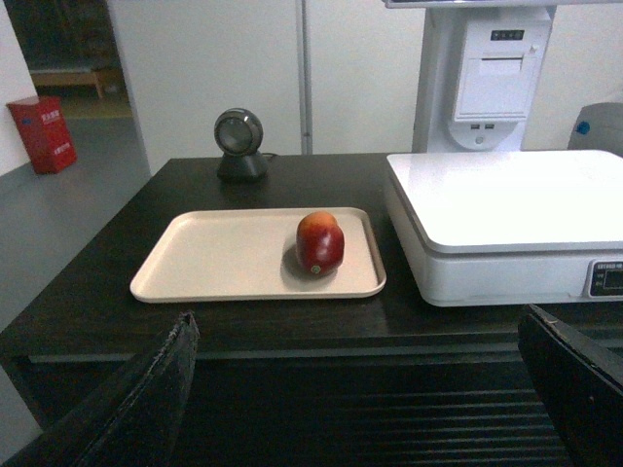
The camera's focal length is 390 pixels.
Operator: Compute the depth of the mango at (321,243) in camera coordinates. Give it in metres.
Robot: 0.455 metres
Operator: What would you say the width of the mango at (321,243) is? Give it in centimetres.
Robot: 5.7 centimetres
